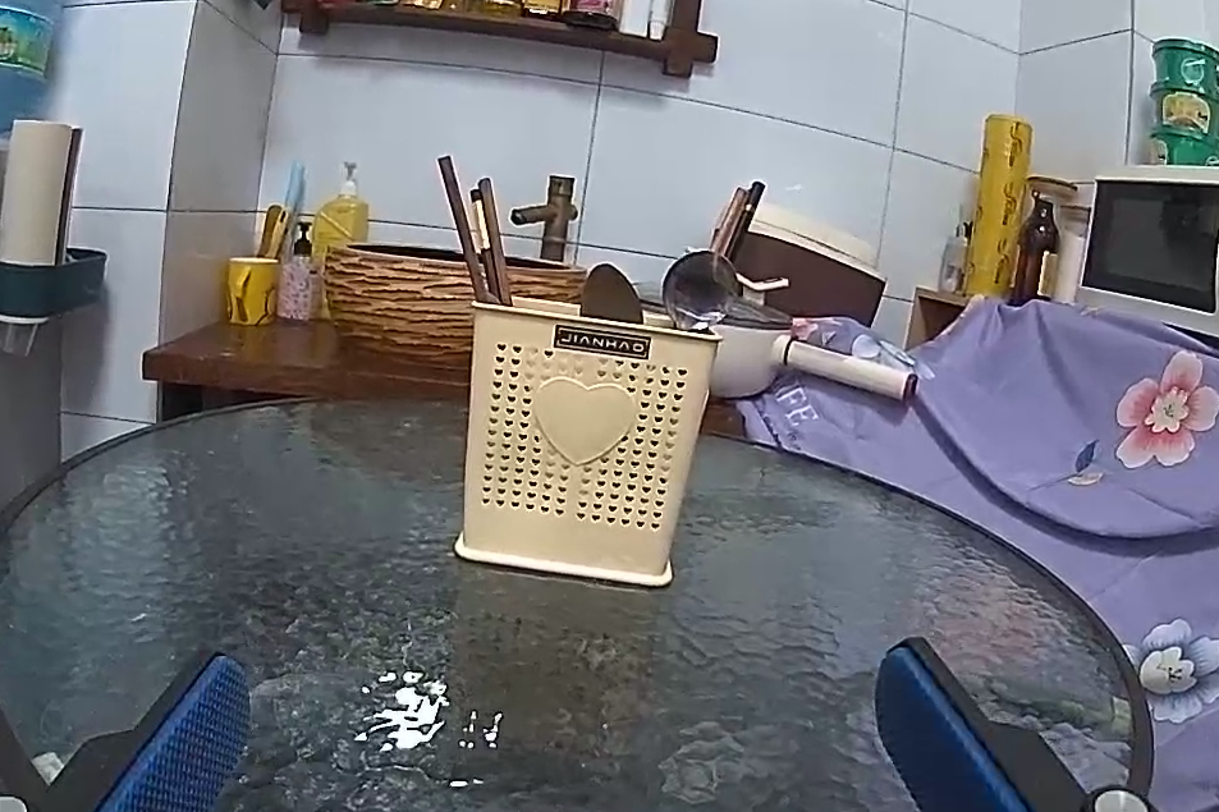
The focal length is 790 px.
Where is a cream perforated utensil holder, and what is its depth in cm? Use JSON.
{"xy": [582, 421], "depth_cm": 45.0}
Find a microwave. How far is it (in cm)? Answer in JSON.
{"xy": [1194, 247], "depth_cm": 83.2}
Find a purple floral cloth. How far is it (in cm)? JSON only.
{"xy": [1151, 467], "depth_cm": 74.9}
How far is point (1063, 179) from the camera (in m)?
1.238
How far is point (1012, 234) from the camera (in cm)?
126.4
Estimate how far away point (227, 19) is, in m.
0.988
